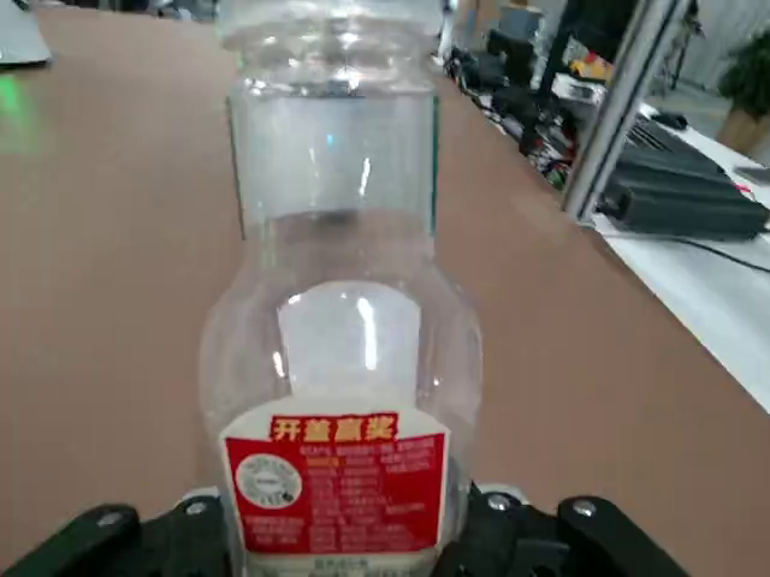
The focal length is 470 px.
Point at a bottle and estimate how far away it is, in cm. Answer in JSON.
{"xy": [341, 348], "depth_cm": 10.4}
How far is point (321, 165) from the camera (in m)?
0.110
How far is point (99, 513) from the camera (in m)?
0.111
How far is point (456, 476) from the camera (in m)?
0.108
